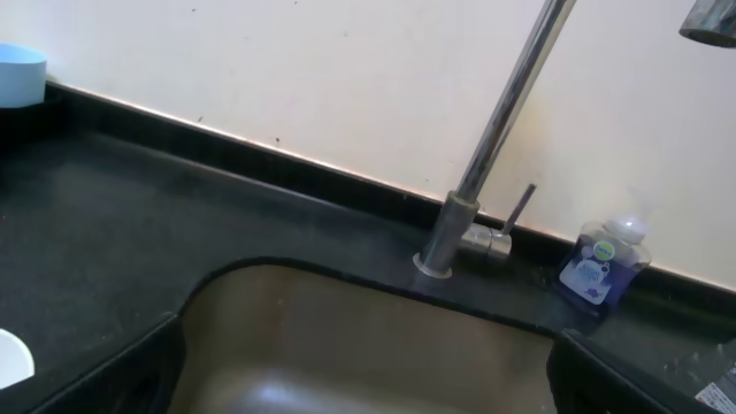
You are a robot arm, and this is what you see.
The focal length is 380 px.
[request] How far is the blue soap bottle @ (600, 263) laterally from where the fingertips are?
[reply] Right 10.3 in
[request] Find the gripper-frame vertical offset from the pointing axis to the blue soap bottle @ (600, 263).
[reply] Down 7.0 in
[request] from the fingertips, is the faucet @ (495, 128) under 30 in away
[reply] Yes
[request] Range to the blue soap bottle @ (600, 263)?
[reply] Approximately 16.8 in
